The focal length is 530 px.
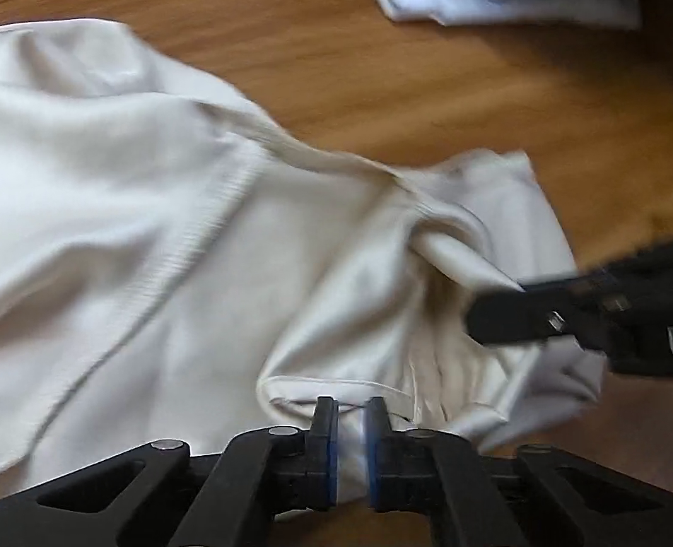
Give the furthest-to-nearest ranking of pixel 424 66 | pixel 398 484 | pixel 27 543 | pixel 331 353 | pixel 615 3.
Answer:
pixel 615 3 → pixel 424 66 → pixel 331 353 → pixel 398 484 → pixel 27 543

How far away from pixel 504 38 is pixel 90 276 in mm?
323

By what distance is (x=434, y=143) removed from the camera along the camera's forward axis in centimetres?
28.5

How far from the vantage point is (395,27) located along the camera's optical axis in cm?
31.5

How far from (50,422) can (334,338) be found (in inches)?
3.98

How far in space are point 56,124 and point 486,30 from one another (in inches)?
11.71

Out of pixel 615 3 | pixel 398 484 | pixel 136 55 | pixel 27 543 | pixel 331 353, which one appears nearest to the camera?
pixel 27 543

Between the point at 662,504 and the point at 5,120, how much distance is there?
23.3 centimetres

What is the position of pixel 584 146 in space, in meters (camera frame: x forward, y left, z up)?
(0.329, -0.171, 0.088)

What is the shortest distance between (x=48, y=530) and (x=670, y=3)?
22.39 inches

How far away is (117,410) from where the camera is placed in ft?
0.545

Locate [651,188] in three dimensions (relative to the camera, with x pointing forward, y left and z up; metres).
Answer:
(0.339, -0.233, 0.064)

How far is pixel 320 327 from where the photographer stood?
17.2cm

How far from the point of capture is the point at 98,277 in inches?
6.80

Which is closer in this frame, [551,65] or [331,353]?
[331,353]

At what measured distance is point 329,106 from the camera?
273 mm

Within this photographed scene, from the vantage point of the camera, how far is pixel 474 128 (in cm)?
30.0

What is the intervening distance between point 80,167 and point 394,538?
7.61 inches

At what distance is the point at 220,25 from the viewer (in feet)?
0.900

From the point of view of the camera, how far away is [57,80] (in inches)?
7.61

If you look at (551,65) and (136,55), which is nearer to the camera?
(136,55)

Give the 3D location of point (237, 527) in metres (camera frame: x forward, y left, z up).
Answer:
(0.066, 0.014, -0.035)

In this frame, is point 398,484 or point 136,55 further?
point 136,55
